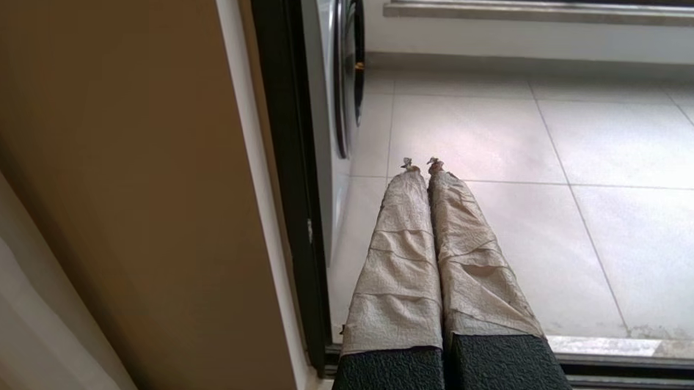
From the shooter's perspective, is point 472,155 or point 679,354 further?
point 472,155

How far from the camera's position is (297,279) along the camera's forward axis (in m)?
0.707

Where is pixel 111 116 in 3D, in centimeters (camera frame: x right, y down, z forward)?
(-19.5, -6.6, 41.8)

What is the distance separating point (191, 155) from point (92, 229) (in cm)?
13.2

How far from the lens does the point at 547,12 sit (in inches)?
79.73

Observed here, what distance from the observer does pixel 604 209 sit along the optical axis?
4.717 ft

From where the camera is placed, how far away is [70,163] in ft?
1.442

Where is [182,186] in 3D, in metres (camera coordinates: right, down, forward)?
(-0.156, -0.008, 0.473)

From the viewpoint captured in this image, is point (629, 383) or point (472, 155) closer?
point (629, 383)

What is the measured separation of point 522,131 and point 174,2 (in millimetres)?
1602

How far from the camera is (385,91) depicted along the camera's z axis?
2043 mm

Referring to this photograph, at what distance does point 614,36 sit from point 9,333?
2.356 m

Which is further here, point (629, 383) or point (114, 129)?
point (629, 383)

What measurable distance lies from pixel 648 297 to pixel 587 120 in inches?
32.99

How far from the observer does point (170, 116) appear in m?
0.427

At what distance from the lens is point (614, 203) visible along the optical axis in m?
1.451

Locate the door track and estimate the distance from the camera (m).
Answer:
[634,369], 0.958 m

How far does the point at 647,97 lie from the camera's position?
1.881 m
